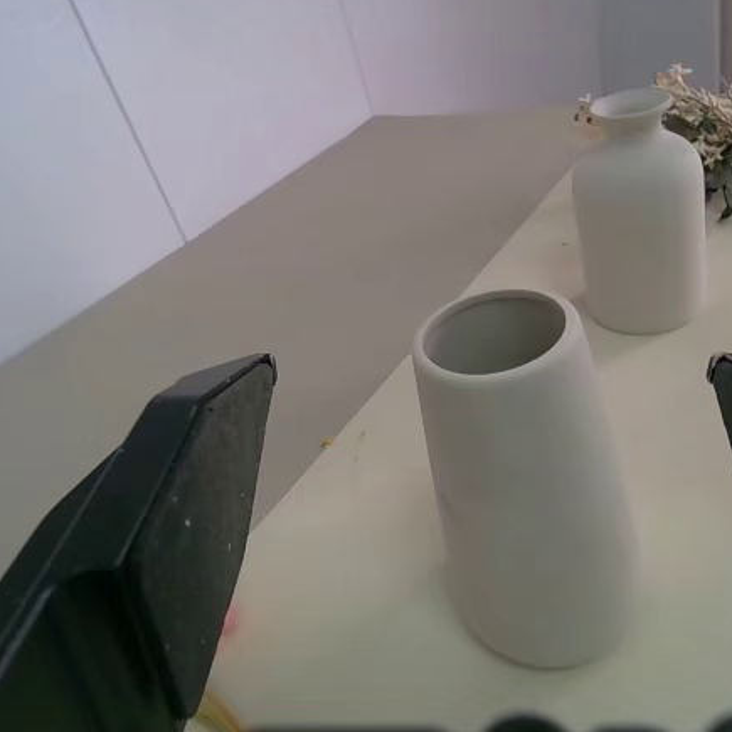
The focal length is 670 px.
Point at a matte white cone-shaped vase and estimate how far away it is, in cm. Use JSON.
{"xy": [534, 509], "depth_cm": 22.9}
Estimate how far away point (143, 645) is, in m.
0.06
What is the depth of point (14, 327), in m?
0.63
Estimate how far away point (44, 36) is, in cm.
62.1
